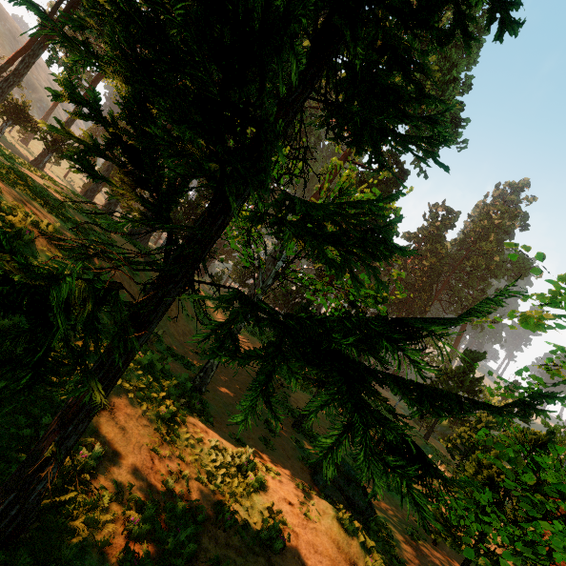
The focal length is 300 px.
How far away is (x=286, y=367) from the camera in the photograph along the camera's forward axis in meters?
2.71

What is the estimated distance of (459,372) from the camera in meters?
31.7

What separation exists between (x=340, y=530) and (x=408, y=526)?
721 cm

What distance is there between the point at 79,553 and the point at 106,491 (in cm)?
106

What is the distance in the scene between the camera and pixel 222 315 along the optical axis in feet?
92.0

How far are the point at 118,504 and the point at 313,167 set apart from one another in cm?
7701

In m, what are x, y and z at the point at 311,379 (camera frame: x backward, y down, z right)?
(-16.07, 5.12, 1.50)

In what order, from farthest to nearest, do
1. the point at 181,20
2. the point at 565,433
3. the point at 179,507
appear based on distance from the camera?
the point at 565,433, the point at 179,507, the point at 181,20

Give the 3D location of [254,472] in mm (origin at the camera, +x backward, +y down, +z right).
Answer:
(-8536, 5304, -779)

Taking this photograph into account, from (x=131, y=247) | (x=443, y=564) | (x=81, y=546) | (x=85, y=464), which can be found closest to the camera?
(x=81, y=546)

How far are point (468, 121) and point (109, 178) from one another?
131 feet

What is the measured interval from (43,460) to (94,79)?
4604cm

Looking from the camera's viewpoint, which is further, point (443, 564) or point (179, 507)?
point (443, 564)

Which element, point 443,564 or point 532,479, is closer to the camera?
point 532,479

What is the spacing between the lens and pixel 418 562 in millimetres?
10572

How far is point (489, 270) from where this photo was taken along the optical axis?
54.3 meters

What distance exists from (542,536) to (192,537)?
223 inches

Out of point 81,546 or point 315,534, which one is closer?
point 81,546

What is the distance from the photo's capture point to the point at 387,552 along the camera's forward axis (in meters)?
9.96

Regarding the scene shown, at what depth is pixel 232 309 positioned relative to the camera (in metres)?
3.29

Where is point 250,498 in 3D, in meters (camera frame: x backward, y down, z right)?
(-7.78, 5.52, -0.83)

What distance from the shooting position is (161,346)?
594 inches

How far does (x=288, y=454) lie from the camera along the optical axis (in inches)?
491
